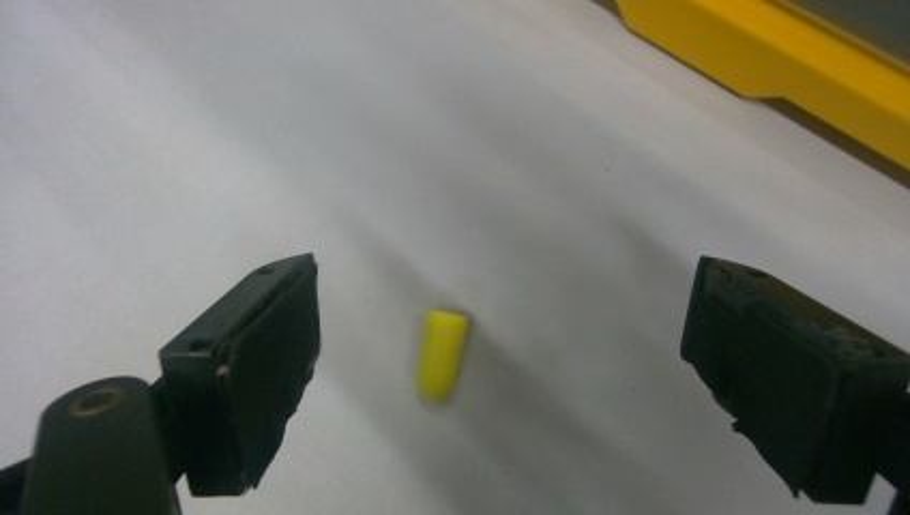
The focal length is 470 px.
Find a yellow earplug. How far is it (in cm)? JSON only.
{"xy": [443, 325], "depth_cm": 12.9}
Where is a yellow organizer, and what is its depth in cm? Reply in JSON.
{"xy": [762, 48], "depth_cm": 13.9}
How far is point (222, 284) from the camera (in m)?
0.146
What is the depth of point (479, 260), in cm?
14.6
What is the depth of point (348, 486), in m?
0.128
